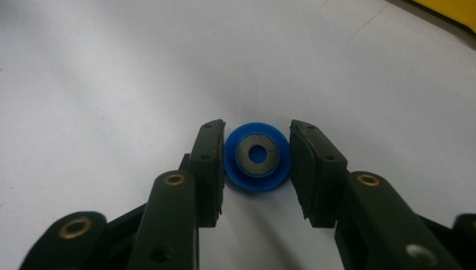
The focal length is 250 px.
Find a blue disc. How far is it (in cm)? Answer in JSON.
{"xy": [256, 144], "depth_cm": 9.2}
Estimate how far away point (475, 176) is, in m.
0.108
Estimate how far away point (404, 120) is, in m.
0.121
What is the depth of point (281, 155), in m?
0.092
